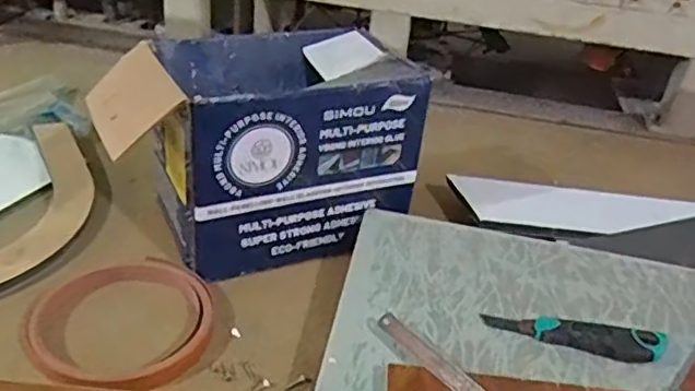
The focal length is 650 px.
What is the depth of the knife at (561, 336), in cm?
68.6
